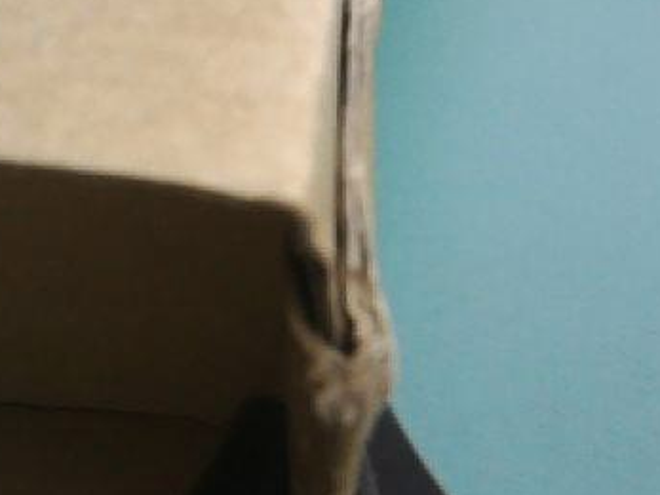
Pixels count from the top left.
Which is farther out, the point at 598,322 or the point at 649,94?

point at 649,94

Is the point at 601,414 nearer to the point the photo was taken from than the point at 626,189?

Yes.

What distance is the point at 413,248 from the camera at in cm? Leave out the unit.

30.9

